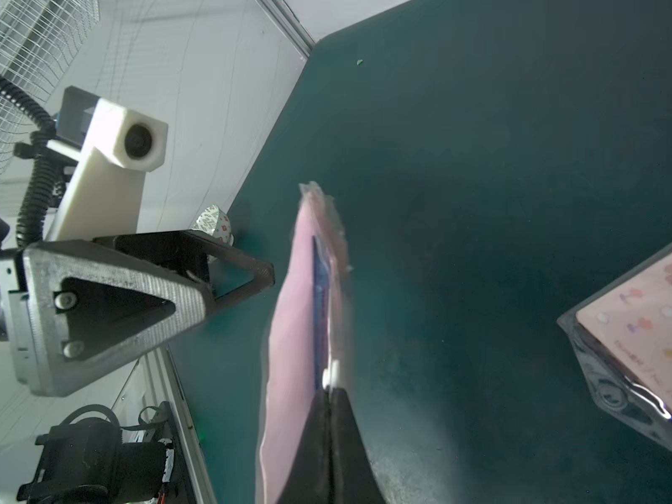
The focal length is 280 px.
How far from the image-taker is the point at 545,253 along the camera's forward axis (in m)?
0.221

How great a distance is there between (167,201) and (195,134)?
0.142 meters

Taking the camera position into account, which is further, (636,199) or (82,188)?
(636,199)

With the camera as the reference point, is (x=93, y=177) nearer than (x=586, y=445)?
Yes

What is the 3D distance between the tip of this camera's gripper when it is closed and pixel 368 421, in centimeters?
18.2

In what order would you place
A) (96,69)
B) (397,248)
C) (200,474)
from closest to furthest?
1. (397,248)
2. (200,474)
3. (96,69)

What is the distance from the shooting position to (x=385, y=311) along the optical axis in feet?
0.927

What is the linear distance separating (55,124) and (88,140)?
0.077 feet

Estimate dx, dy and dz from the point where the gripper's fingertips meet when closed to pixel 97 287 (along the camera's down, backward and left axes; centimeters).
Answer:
(-3.5, -1.7, 9.6)

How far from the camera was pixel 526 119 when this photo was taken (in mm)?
271

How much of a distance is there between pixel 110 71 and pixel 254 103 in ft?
0.857

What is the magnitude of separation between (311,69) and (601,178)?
60.1cm

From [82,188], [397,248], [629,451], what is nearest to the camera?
[82,188]

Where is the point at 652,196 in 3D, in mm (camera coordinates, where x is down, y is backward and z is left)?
(-34, -196, -208)

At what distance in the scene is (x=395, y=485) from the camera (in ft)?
0.722

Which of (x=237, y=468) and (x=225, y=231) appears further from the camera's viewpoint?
(x=225, y=231)

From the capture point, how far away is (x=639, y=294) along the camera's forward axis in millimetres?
181

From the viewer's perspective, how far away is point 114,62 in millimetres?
462

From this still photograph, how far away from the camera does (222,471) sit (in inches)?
13.24

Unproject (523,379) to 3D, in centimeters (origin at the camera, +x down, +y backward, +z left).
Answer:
(8.1, -19.9, -12.6)

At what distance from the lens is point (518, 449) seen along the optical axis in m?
0.187

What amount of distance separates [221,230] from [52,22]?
372 millimetres

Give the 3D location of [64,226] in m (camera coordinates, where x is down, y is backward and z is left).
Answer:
(-0.010, -0.112, 0.114)

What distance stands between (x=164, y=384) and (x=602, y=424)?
57.6cm

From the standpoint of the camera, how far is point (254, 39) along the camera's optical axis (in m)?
0.587

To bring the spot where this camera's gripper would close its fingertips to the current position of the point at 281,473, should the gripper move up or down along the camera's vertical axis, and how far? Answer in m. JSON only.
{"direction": "down", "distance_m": 0.022}

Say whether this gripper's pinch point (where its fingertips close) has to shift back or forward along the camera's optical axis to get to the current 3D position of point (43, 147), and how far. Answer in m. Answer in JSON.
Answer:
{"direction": "forward", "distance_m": 0.021}
